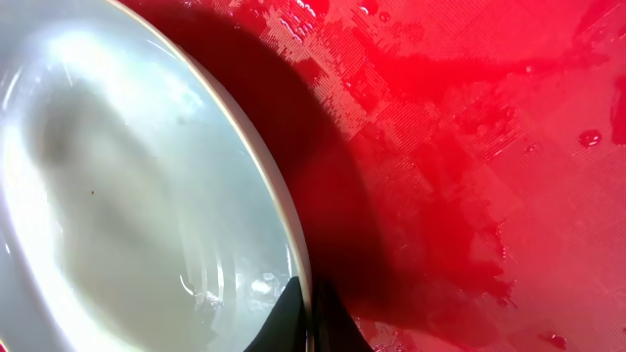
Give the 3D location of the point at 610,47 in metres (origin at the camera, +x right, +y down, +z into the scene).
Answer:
(0.057, -0.024, 0.060)

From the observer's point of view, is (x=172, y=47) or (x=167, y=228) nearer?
(x=172, y=47)

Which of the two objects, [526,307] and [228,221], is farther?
[228,221]

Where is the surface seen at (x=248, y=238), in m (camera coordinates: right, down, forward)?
(-0.019, 0.020, 0.100)

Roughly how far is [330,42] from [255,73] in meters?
0.023

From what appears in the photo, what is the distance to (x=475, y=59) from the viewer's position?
0.224ft

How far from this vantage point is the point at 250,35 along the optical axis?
0.087 m

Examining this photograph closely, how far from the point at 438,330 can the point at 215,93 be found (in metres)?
0.088

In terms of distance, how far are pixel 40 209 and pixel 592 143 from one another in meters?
0.196

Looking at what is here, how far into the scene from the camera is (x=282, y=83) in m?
0.087

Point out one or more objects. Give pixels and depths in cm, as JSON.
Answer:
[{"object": "plate", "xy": [128, 196], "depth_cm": 11.9}, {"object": "wet tray", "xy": [469, 147], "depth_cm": 7.3}]

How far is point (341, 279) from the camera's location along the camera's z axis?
0.093 meters

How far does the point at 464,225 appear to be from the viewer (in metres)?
0.077

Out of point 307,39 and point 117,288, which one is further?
point 117,288

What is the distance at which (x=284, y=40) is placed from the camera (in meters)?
0.084

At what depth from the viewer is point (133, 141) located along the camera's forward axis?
0.364ft

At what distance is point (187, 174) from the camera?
0.343ft

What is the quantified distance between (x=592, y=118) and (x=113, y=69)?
133mm
